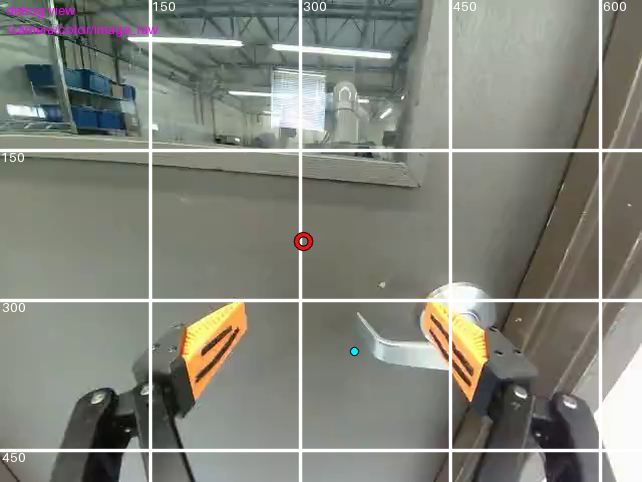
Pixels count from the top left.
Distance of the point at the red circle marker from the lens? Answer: About 26.6 centimetres from the camera.
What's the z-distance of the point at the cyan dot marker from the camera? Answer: Maybe 31.2 centimetres.
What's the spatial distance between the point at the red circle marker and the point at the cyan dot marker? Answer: It comes to 16.2 centimetres.
